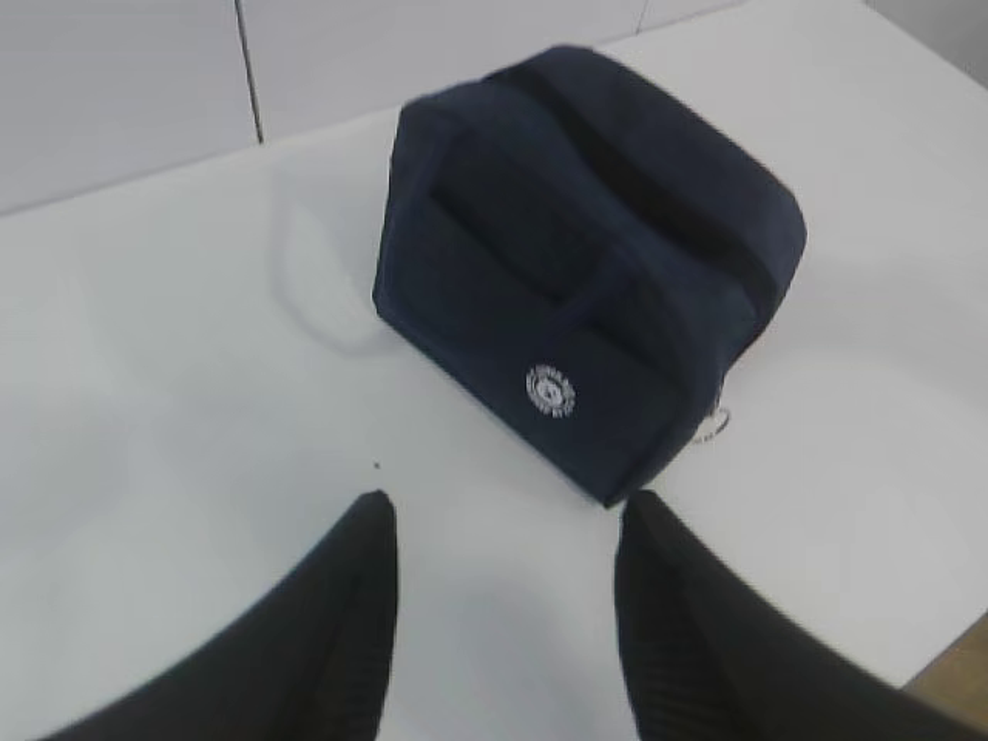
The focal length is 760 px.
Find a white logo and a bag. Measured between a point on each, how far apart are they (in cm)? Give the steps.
White logo: pixel (550, 389), depth ≈ 42.3 cm
Bag: pixel (588, 253), depth ≈ 34.9 cm
Gap across the image ≈ 6.8 cm
Depth gap = 42.3 - 34.9 = 7.4 cm
Distance = √(gap across the image² + depth gap²) = √(6.8² + 7.4²) = 10.0 cm
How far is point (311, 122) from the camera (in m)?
0.62
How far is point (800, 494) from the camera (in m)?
0.49
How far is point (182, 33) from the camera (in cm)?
50.1
